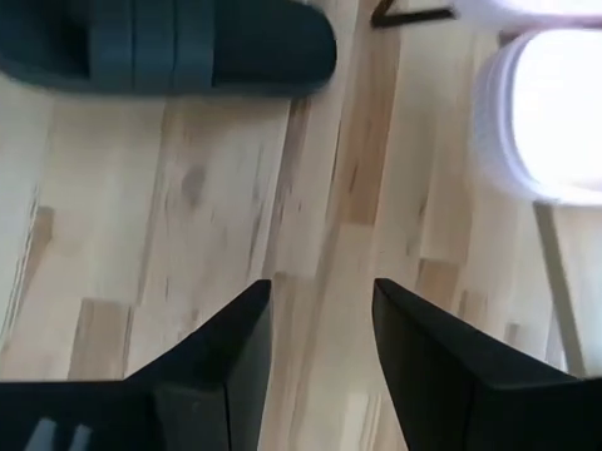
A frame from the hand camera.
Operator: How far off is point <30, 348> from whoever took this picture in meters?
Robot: around 0.294m
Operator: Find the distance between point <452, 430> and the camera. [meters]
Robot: around 0.066m
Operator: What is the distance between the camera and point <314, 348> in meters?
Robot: around 0.332m
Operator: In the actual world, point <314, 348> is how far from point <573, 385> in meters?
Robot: around 0.302m
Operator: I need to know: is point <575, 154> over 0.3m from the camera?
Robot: no
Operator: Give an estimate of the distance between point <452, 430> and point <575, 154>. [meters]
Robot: around 0.164m
